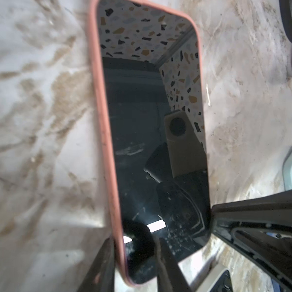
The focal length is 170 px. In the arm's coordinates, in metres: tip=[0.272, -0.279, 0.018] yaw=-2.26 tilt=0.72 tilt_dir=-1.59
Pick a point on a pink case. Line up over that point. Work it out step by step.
Pink case: at (104, 142)
Where the gripper would land: (128, 245)
Error right in the picture: about -0.014 m
Error up in the picture: about 0.057 m
Picture right, in the arm's axes = (cos(yaw), sin(yaw)) = (cos(-2.26), sin(-2.26)) = (-0.636, -0.772)
Picture up, in the arm's axes = (-sin(yaw), cos(yaw)) = (0.772, -0.636)
Move = error right * picture right + error up * picture up = -0.014 * (-0.636, -0.772) + 0.057 * (0.772, -0.636) = (0.053, -0.025) m
Goal = tip + move = (0.272, -0.279) + (0.053, -0.025) = (0.325, -0.304) m
Distance to move = sqrt(0.053^2 + (-0.025)^2) = 0.059 m
Lined up already (within 0.02 m)? 0.059 >= 0.02, so no
